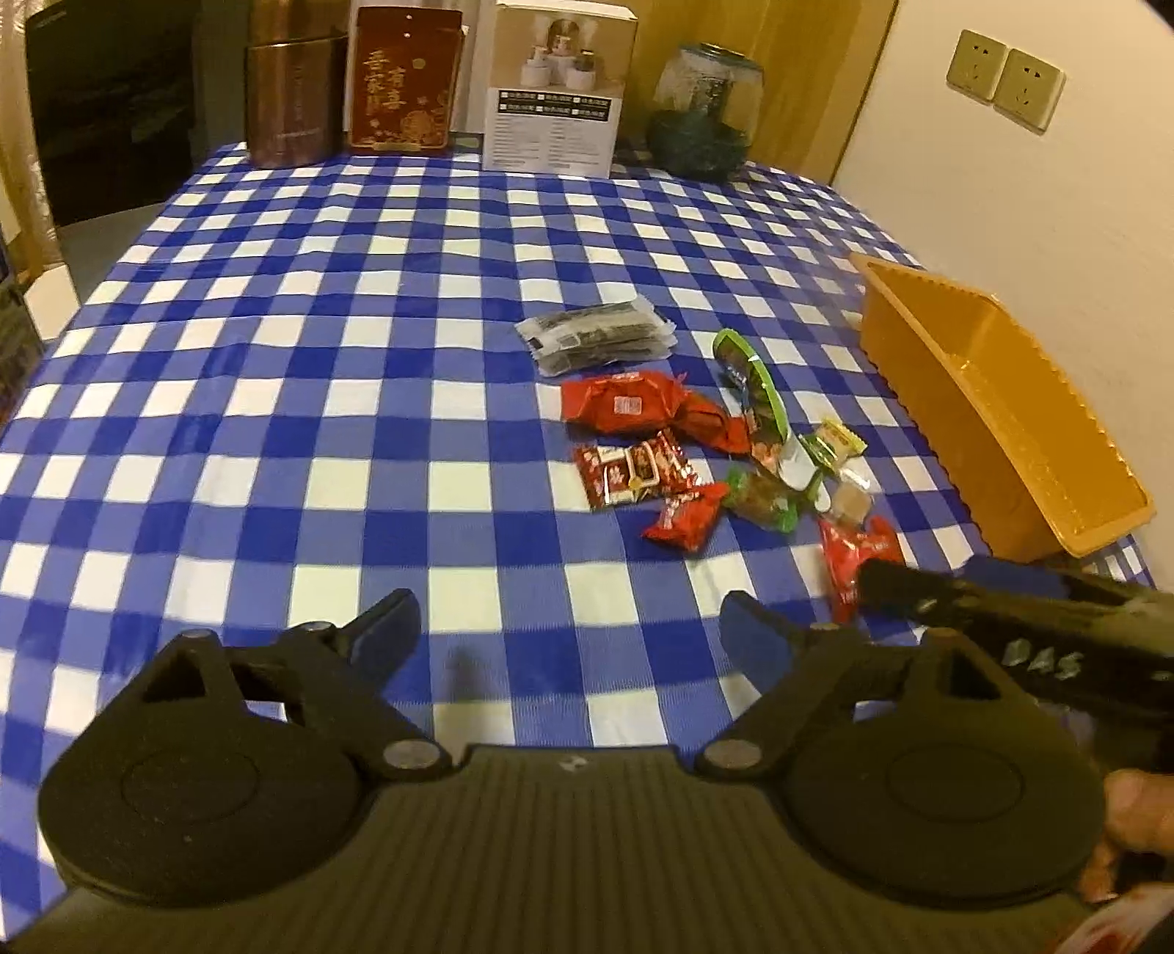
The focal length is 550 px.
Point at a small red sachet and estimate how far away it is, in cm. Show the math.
Location: (687, 521)
Edges: (669, 498), (711, 531)
Size in the image = √((711 − 669)² + (531 − 498)²) = 53 px
Actual size ≈ 2.4 cm
Depth = focal length × actual size ÷ size in the image = 550 × 2.4 ÷ 53 = 24.9 cm
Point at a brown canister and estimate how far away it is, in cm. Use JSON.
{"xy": [295, 57], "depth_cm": 37.3}
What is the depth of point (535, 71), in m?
0.427
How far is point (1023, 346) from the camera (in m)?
0.365
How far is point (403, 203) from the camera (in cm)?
42.4
